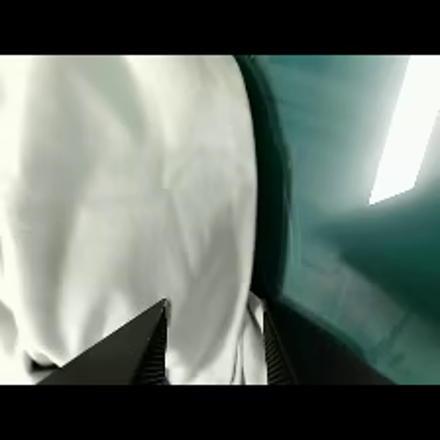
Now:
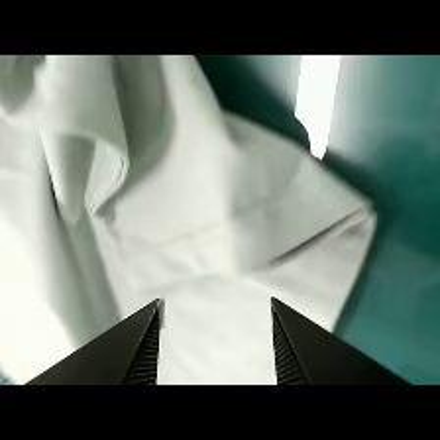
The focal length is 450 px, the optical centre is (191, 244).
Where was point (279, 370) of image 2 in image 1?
on the gripper
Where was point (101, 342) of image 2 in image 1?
on the gripper
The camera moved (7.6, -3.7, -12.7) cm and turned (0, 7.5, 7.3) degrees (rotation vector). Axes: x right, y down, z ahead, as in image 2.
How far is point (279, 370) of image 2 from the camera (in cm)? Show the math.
Same point in image 1: it moves with the camera, so can't triangulate
Depth ≈ 15.1 cm
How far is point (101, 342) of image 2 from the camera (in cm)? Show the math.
Same point in image 1: it moves with the camera, so can't triangulate
Depth ≈ 12.8 cm
